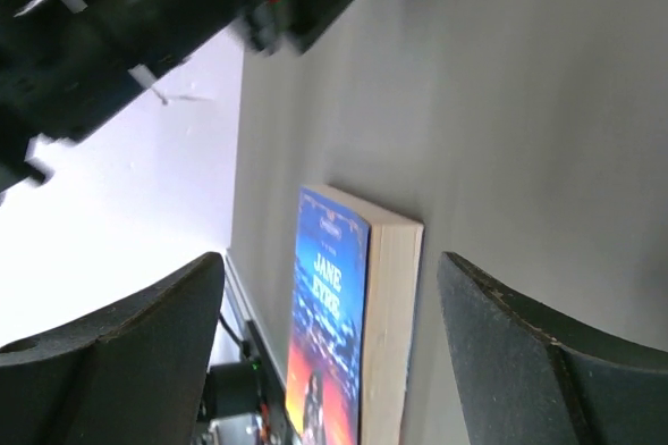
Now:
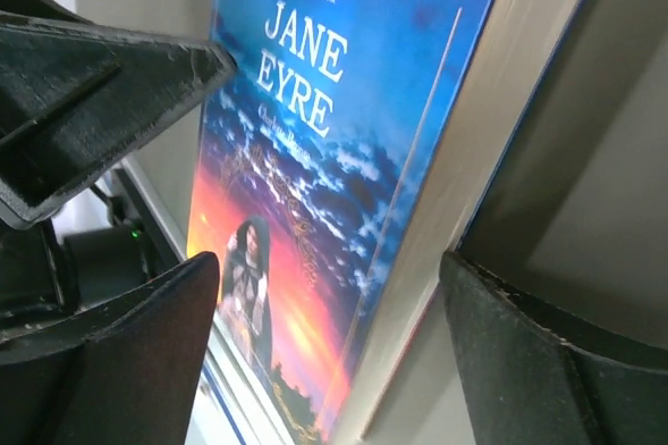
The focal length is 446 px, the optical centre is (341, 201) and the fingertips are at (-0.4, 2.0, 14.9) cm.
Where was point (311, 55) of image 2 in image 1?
[330, 278]
